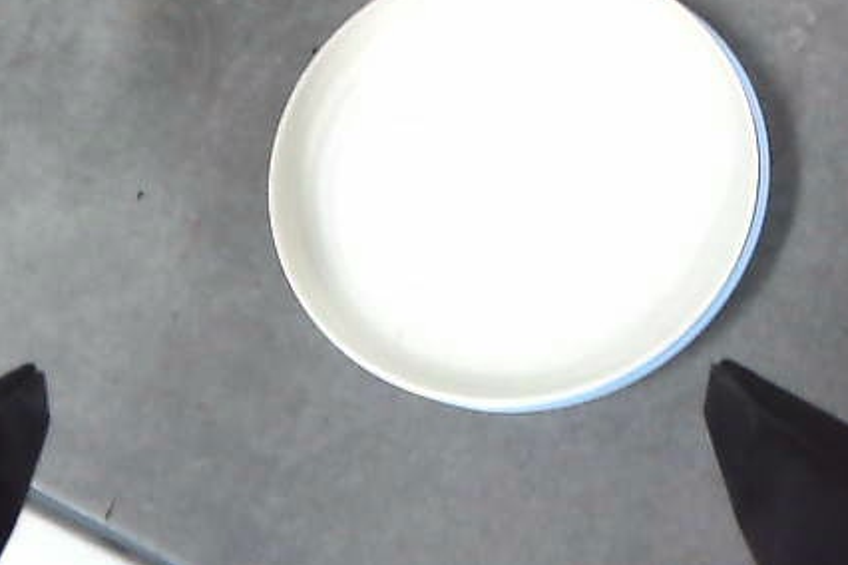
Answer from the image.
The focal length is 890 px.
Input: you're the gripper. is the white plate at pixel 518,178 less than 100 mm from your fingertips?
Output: no
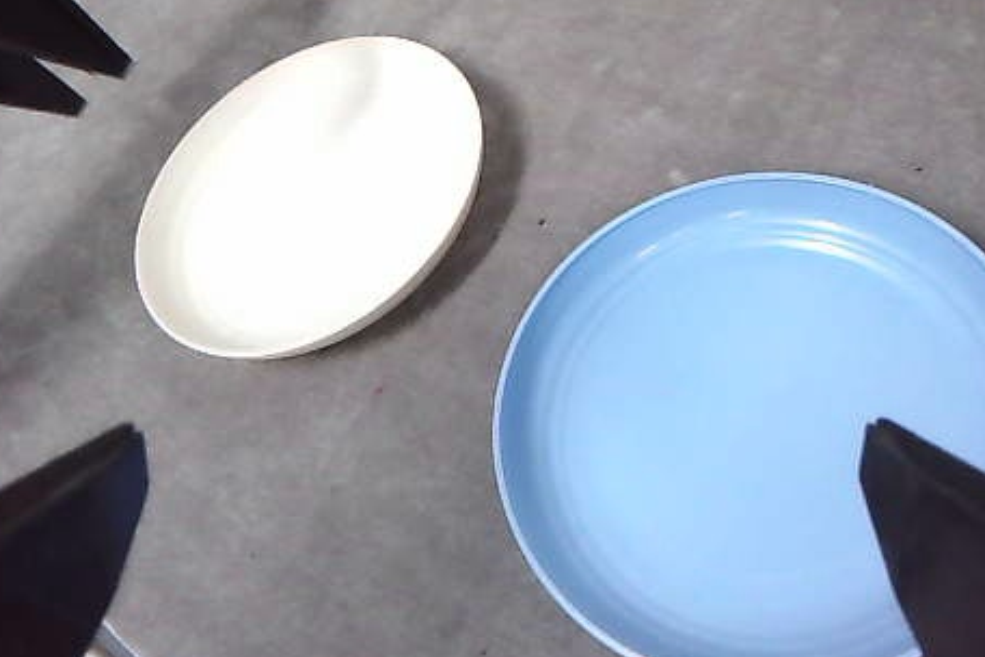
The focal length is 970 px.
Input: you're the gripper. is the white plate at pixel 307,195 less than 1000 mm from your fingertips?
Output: yes
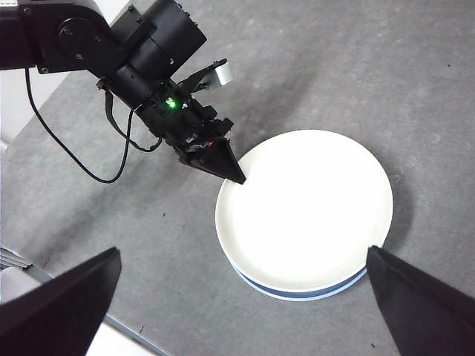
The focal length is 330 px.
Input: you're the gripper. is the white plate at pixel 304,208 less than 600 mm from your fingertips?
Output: yes
